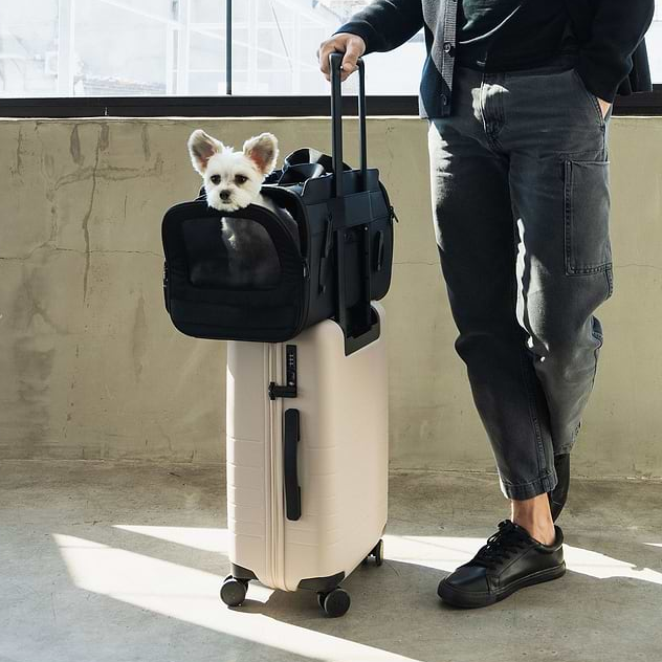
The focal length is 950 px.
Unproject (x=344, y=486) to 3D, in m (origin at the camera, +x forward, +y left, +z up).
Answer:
(1.63, -0.02, -0.27)

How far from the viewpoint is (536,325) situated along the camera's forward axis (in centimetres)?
163

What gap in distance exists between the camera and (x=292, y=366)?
1.57 meters

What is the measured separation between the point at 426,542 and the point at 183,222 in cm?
89

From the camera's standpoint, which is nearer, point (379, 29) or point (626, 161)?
point (379, 29)

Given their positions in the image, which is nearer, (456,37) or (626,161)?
(456,37)

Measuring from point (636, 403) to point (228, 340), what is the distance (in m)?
1.27

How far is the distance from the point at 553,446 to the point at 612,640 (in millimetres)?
383

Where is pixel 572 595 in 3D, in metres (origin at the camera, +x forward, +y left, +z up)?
(1.71, -0.44, -0.48)

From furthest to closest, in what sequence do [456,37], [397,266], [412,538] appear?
1. [397,266]
2. [412,538]
3. [456,37]

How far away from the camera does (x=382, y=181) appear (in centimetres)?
243

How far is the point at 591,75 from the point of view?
1534mm

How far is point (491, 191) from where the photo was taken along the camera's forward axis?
170 centimetres

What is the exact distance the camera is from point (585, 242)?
157 cm

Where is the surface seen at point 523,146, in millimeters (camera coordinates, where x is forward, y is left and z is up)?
(1587, -323, 311)

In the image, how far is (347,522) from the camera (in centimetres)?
165

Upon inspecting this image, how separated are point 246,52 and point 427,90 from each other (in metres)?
1.01

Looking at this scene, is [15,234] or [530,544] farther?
[15,234]

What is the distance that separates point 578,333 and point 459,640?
0.55 m

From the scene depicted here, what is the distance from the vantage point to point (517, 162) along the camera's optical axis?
161 centimetres

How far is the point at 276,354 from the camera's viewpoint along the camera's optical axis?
5.16ft

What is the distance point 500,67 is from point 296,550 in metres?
0.89

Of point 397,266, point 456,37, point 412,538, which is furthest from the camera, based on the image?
point 397,266
